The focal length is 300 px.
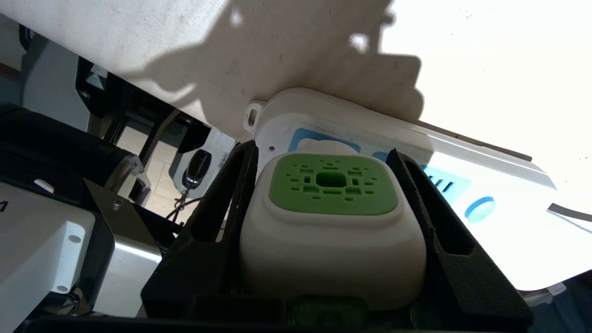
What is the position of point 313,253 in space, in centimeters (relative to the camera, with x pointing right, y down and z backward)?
(0.4, 2.0, -7.4)

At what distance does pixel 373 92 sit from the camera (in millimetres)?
169

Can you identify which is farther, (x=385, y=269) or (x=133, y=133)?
(x=133, y=133)

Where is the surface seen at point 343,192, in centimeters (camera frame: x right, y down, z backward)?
(1.4, 0.7, -8.8)

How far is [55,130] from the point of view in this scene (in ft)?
1.278

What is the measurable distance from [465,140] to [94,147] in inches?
17.03

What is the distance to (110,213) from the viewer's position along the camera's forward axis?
329 millimetres

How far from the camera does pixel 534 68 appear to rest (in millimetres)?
156

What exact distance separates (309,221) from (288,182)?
1.7 centimetres

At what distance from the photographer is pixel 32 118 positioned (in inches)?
15.09

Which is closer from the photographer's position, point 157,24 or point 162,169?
point 157,24

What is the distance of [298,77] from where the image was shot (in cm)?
16.6

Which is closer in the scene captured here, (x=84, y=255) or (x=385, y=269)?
(x=385, y=269)

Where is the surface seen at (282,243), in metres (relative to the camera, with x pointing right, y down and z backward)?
(-0.003, 0.018, -0.075)

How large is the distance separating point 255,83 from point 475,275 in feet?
0.456

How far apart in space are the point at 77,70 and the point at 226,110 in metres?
0.682

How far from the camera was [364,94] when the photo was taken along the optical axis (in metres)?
0.170

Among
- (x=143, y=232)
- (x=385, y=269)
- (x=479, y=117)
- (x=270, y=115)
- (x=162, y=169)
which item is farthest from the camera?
(x=162, y=169)

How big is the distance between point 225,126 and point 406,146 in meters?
0.110

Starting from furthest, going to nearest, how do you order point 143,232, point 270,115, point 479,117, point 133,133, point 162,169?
point 162,169 → point 133,133 → point 143,232 → point 479,117 → point 270,115

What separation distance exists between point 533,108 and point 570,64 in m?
0.026

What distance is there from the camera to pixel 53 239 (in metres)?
0.292

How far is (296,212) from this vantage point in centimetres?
7.9
